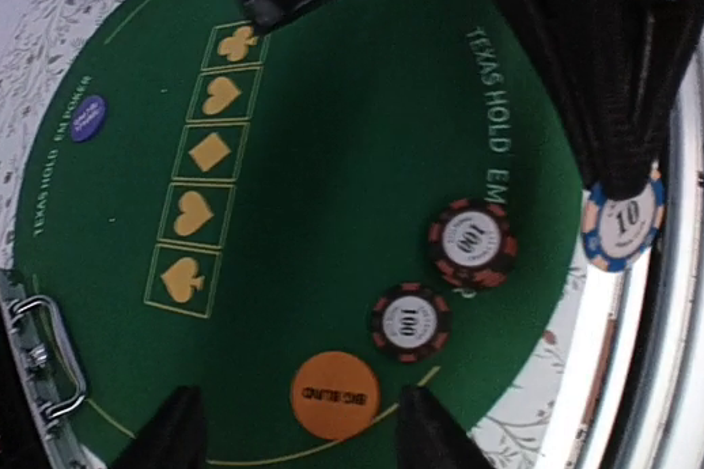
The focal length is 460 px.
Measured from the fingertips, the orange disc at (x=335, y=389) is 0.149 m away.
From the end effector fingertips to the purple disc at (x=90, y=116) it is 0.371 m.
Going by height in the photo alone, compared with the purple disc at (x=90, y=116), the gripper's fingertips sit lower.
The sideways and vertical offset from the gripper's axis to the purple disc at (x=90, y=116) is 0.193 m to the left and 0.036 m down.
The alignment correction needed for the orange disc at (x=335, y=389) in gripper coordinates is 0.018 m to the right and 0.114 m down.
